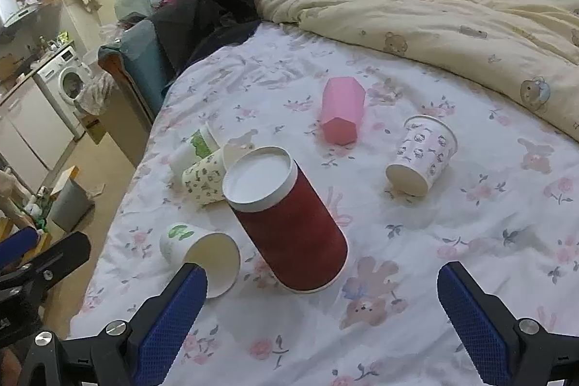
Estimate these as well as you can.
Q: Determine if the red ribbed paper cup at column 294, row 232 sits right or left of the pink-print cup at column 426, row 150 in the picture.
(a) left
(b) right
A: a
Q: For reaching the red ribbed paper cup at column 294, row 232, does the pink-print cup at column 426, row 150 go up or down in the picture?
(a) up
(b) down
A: b
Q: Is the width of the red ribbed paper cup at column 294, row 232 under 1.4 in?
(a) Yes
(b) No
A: b
